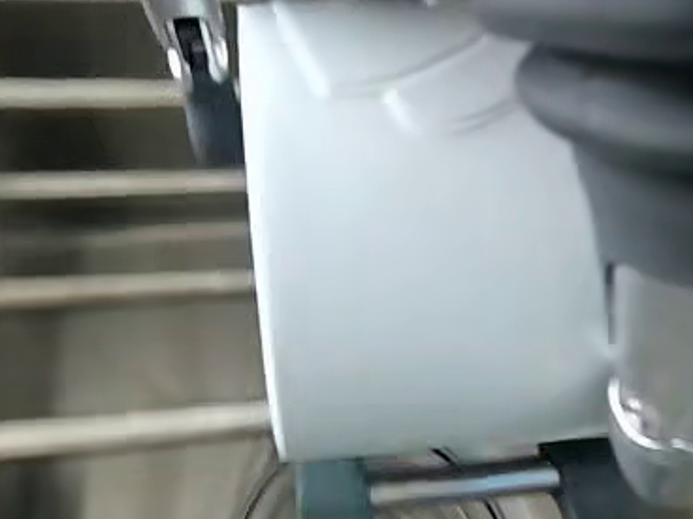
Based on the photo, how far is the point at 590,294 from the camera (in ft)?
0.271

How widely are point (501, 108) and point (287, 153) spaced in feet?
0.103

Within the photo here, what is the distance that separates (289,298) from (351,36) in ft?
0.136

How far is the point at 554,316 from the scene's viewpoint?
85 mm

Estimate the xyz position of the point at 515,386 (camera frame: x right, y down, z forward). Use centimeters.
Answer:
(2.6, 2.0, 9.2)

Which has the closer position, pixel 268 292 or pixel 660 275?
pixel 660 275

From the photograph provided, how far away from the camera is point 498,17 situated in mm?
60

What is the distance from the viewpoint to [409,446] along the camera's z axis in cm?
10.5

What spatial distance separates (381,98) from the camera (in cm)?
8.2

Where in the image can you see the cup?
[405, 251]

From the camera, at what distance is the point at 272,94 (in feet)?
0.284

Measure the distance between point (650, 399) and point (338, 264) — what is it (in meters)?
0.047

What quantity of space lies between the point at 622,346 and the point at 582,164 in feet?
0.091

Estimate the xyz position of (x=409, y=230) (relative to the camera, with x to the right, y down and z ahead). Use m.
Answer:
(0.009, -0.004, 0.081)

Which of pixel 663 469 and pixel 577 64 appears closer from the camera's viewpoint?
pixel 577 64

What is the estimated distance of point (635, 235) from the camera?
64 millimetres

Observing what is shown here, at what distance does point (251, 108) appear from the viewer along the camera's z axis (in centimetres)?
8.8
